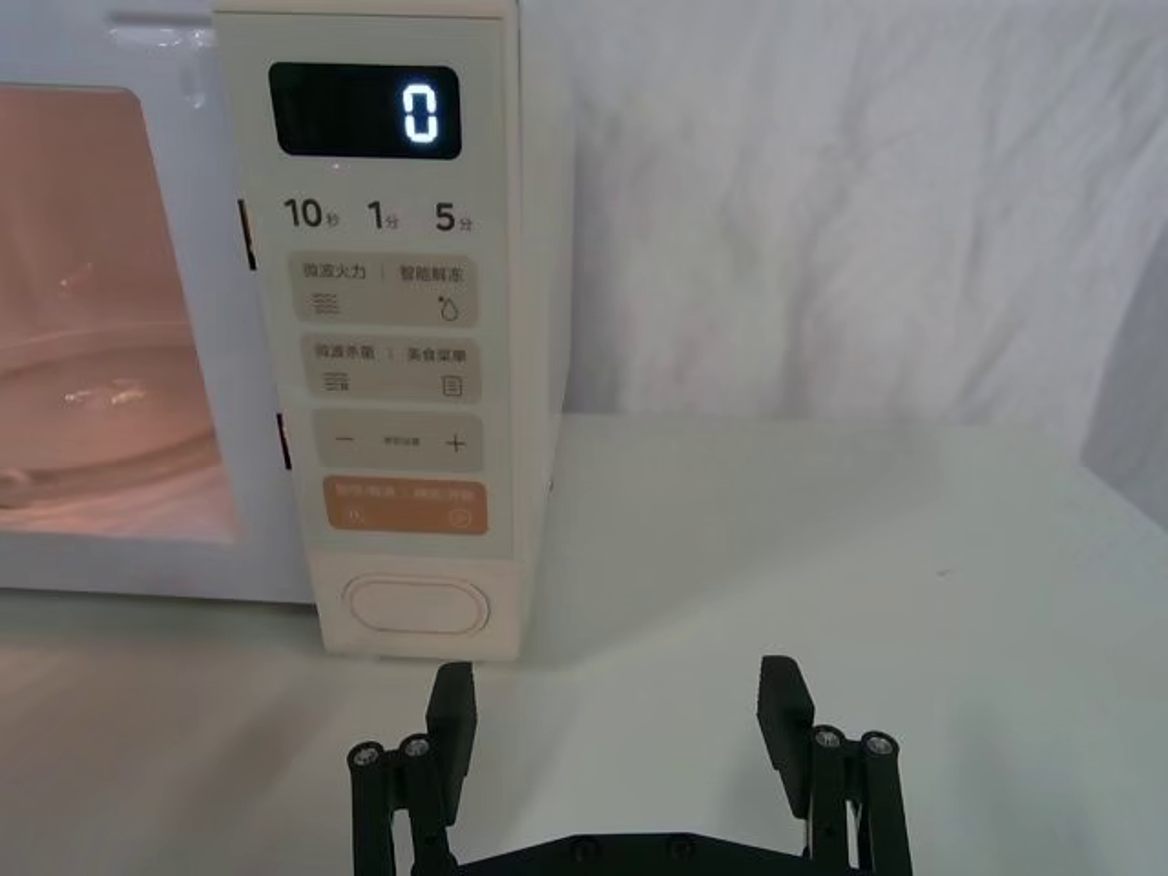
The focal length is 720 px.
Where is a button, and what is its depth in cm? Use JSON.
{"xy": [417, 608], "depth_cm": 28.3}
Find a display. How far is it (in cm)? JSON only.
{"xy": [417, 114], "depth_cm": 20.0}
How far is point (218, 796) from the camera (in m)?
0.25
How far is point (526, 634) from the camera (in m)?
0.33
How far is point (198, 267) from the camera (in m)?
0.22
